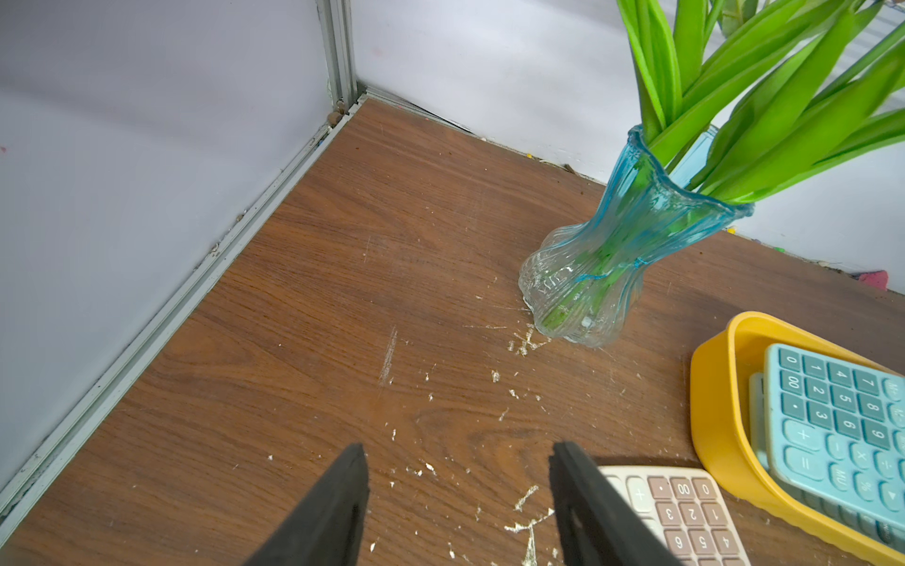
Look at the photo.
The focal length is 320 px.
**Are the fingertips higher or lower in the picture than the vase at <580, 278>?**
Lower.

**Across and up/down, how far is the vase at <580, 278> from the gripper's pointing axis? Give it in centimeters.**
10.9 centimeters right, then 3.6 centimeters down.

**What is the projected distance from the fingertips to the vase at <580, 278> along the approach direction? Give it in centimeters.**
18.5 centimeters.

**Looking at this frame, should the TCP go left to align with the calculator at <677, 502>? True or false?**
False.

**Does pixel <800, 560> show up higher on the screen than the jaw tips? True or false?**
False.

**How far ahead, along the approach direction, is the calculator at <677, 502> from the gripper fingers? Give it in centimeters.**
9.4 centimeters.

